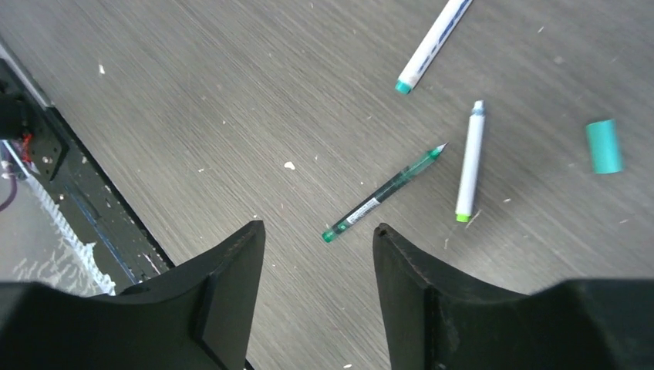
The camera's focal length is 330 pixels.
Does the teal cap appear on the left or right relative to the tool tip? right
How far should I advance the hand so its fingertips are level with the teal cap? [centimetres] 5.7 cm
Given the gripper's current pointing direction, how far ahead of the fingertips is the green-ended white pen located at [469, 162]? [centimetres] 7.4 cm
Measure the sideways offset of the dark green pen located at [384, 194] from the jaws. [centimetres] right: 4.9 cm
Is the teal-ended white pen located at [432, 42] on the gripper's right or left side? right
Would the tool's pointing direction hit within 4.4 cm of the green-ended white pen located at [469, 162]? no
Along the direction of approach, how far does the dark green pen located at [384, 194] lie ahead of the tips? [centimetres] 7.5 cm
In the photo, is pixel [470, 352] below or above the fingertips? below
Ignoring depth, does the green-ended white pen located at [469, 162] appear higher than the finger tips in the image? yes
